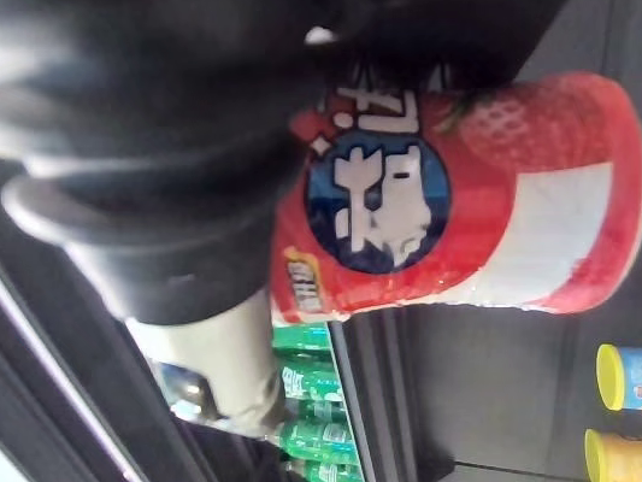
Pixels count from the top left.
[request] Please compute the straight-line distance between point column 405, row 128 and the red tub @ column 475, row 193.
[reply] 2.0 centimeters.
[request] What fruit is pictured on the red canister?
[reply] A strawberry is pictured on it.
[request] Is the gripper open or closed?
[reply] It can't be told from this photo, as no open or closed jaws are clearly visible.
[request] Do you think point column 35, row 76 or the red tub @ column 475, row 193 is closer to the camera?
[reply] Point column 35, row 76.
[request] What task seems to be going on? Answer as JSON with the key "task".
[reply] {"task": "handling a snack canister near store shelves"}
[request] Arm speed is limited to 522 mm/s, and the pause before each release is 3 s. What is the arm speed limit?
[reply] The arm speed limit is 522 mm/s.
